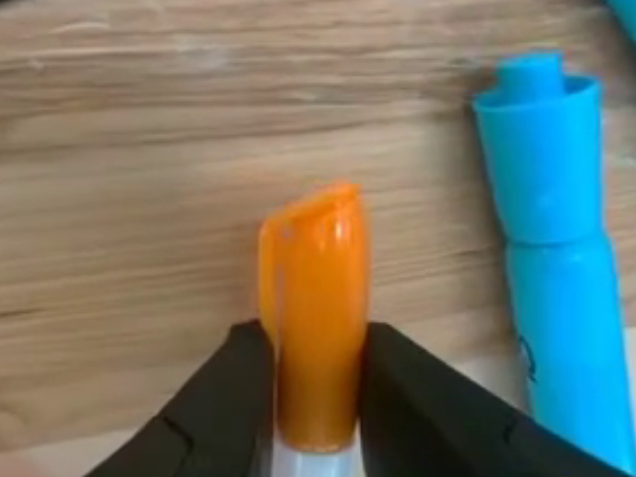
From end to end, how long is the orange cap? Round it. Write numbers in words.
Answer: four centimetres
Estimate the camera's range to the orange cap. Round it. Write numbers in words.
Answer: nine centimetres
